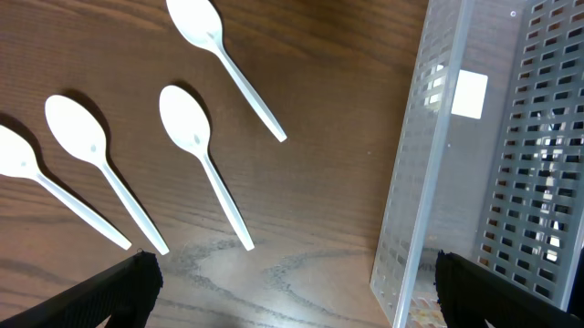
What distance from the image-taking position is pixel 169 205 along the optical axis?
0.912ft

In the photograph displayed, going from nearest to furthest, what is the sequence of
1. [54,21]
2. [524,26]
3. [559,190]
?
[559,190], [54,21], [524,26]

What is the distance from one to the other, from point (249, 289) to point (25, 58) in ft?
0.957

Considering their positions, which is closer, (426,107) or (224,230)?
(426,107)

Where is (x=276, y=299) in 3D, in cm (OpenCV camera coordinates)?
(-1.7, 13.4, 29.3)

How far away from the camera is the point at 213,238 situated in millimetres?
284

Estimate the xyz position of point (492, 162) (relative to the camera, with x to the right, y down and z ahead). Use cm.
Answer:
(20.6, -0.2, 30.5)

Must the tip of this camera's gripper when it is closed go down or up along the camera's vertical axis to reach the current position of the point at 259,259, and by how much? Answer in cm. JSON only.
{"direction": "down", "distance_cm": 5.9}

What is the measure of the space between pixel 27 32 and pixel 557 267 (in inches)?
18.90

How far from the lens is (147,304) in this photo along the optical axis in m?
0.090

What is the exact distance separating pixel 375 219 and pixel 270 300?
0.433 ft

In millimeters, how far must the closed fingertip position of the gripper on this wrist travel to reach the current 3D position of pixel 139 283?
45

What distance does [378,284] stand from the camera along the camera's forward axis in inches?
11.17

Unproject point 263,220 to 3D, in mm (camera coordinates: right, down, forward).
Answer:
(-30, 54, 288)

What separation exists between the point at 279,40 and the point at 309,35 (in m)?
0.029

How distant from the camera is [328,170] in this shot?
0.291 m

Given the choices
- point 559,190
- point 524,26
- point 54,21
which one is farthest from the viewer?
point 524,26

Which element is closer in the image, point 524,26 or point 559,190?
point 559,190

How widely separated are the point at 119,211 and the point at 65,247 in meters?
0.059

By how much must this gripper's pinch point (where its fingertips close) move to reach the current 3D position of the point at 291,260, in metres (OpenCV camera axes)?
(-0.001, 0.061, 0.197)

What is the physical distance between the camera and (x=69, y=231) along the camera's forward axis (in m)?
0.270

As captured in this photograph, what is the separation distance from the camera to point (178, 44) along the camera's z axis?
27.1 centimetres

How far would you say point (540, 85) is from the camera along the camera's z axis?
0.903 ft

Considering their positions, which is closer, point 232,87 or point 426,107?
point 426,107

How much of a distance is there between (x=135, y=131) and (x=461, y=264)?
0.276 meters

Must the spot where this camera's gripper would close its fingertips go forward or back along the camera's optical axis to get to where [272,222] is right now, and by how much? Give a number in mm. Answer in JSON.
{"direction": "forward", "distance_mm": 193}

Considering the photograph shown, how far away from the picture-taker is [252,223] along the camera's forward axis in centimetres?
28.7
